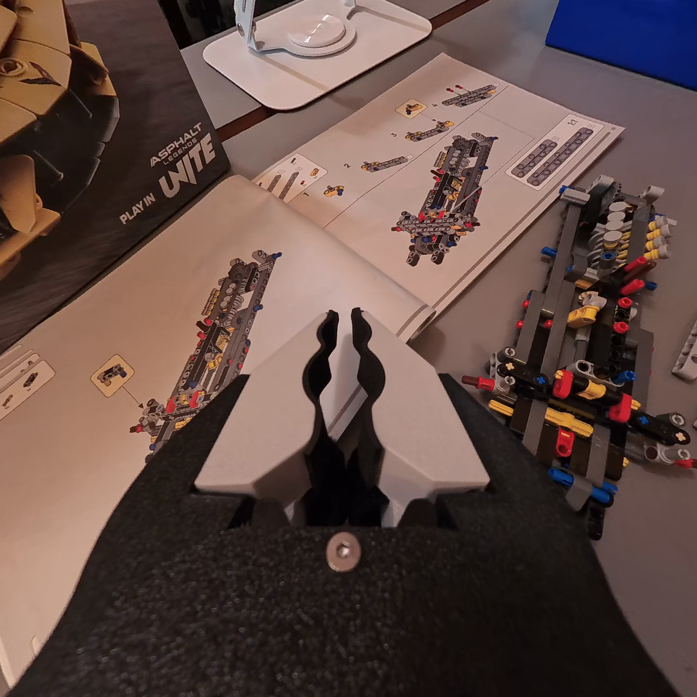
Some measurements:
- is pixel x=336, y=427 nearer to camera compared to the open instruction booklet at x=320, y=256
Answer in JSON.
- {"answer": true}
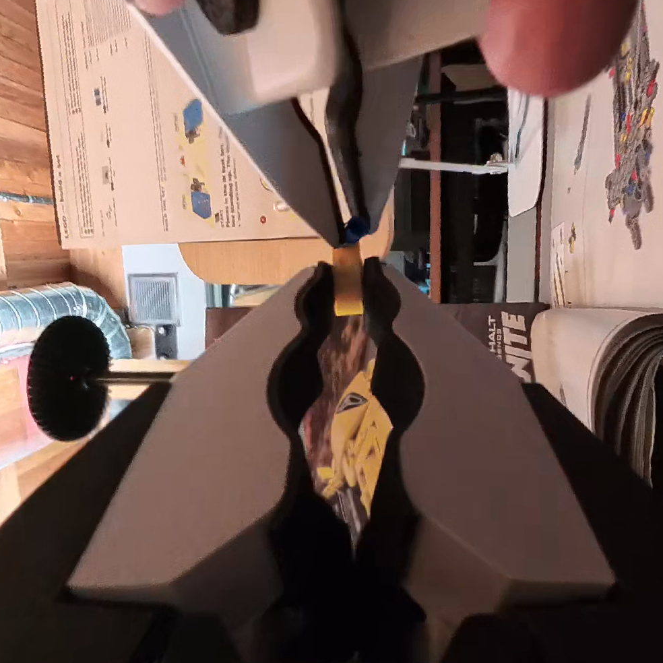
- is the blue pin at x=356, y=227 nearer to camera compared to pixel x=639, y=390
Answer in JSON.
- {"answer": true}
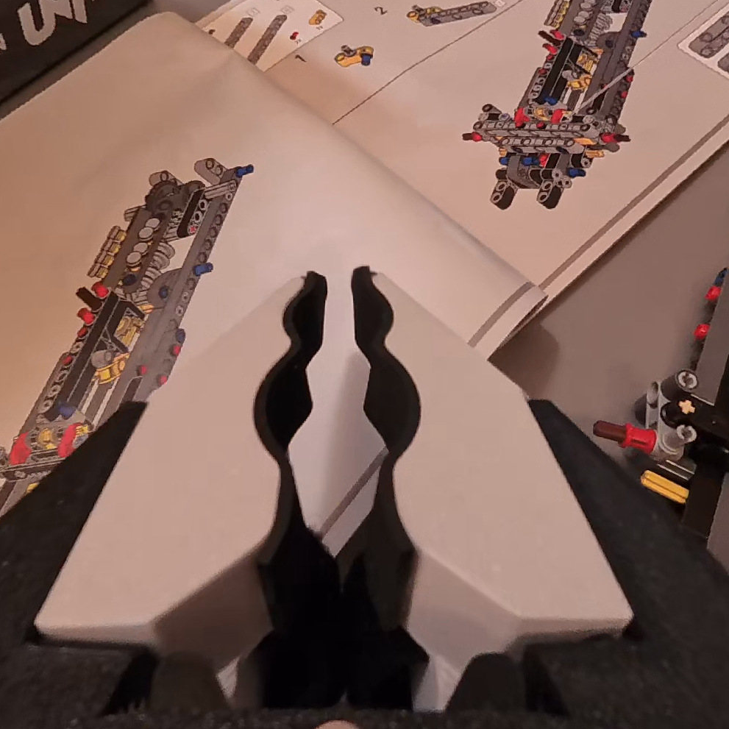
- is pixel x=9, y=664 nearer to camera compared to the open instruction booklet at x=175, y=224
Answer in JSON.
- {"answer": true}
